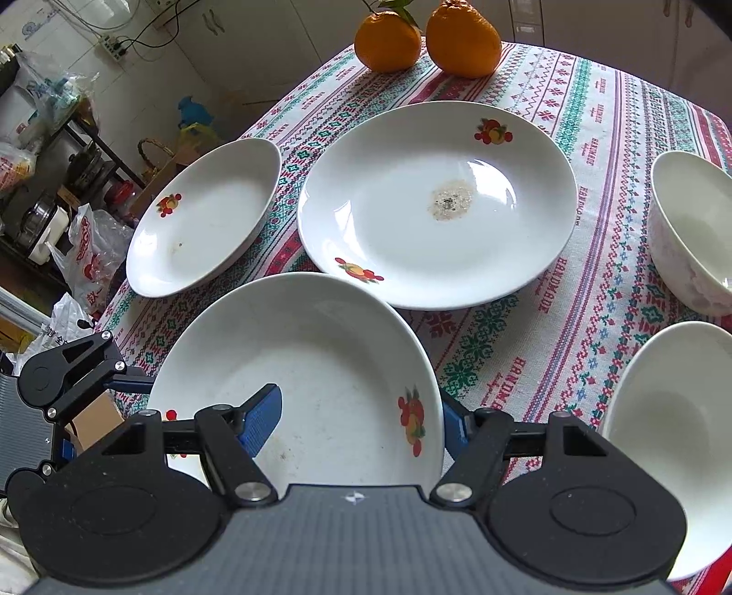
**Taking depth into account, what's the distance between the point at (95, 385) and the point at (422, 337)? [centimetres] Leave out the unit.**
21.3

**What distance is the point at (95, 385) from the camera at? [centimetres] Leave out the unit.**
17.4

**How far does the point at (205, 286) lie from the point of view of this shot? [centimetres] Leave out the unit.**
26.4

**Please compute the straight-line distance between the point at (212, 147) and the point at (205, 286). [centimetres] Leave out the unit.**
112.7

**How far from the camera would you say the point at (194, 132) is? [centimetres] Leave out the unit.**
106.4

